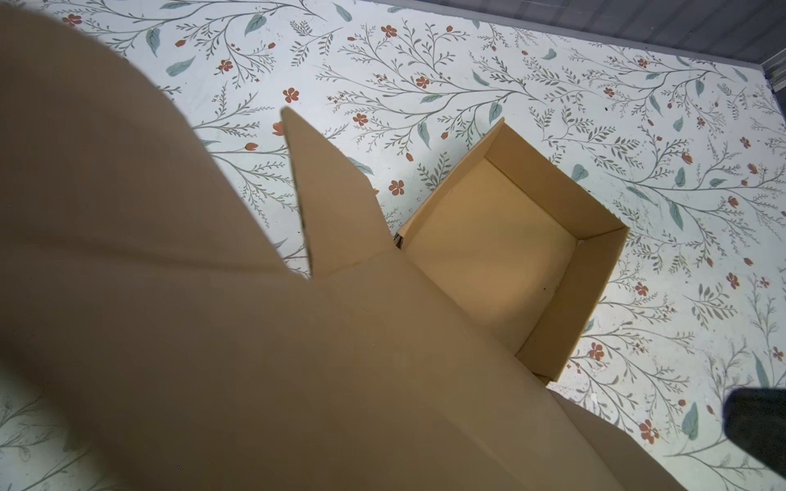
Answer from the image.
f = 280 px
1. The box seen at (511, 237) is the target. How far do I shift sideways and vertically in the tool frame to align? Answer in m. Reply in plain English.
The in-plane displacement from the gripper axis to the box seen at (511, 237) amounts to 0.120m to the right and 0.031m down.
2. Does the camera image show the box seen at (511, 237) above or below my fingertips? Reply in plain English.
In the camera image, the box seen at (511, 237) is above the fingertips.
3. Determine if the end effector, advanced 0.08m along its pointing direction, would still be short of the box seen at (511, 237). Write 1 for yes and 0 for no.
1
